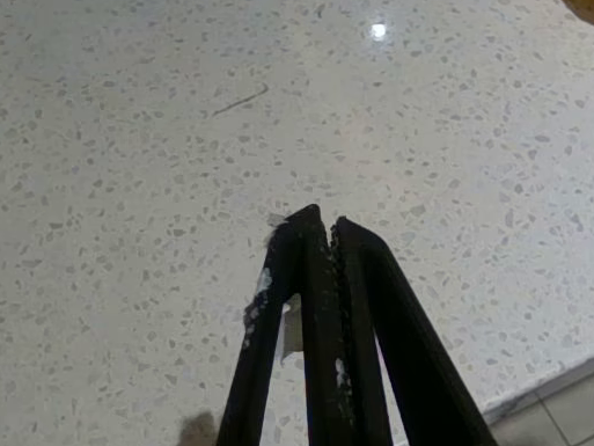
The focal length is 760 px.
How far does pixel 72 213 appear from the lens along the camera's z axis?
0.287m

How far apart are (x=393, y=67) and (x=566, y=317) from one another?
0.414 ft

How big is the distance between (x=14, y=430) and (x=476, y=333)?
162mm

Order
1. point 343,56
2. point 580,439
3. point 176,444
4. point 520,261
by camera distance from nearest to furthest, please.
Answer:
point 176,444 → point 520,261 → point 343,56 → point 580,439

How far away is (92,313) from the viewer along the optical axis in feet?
0.872

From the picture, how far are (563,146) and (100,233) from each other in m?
0.184

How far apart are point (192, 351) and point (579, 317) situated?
5.38 inches

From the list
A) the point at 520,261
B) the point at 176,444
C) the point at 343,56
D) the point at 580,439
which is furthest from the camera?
the point at 580,439

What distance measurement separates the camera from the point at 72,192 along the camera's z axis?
0.958 ft

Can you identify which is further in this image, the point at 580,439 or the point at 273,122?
the point at 580,439

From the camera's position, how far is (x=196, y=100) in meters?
0.314

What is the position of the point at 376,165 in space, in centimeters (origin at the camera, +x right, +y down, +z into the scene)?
(3.1, -2.2, 29.9)

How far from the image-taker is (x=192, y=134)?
1.002 feet

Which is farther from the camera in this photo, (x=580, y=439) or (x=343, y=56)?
(x=580, y=439)

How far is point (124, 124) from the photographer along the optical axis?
30.8 cm

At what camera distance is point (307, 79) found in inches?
12.58

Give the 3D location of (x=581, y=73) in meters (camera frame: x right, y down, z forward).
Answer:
(0.118, -0.062, 0.322)

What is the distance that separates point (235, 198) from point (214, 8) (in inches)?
3.91

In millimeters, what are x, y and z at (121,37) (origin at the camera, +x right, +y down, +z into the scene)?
(-78, -81, 330)

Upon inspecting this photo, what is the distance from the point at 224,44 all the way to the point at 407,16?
0.081m

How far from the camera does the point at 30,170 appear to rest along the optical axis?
29.7cm

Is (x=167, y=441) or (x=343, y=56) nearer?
(x=167, y=441)

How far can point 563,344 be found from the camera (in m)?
0.262
